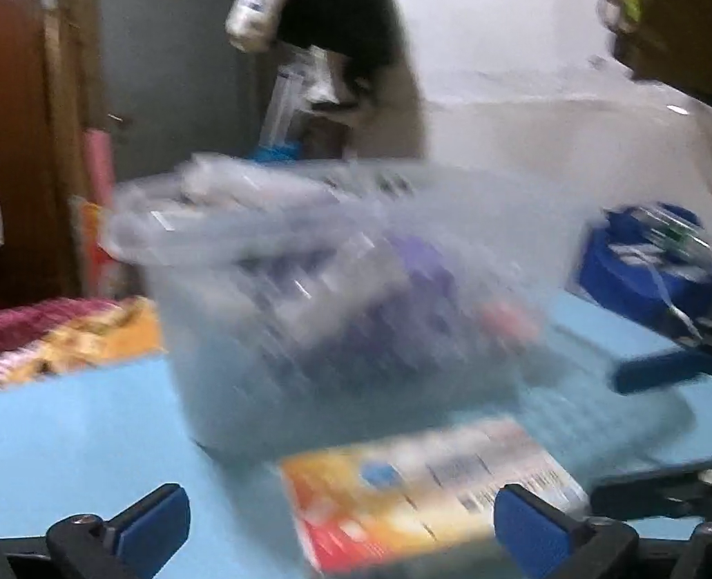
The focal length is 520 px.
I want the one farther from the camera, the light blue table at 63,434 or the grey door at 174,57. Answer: the grey door
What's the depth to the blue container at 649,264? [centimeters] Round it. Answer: 71 cm
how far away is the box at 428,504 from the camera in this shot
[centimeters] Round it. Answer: 19 cm
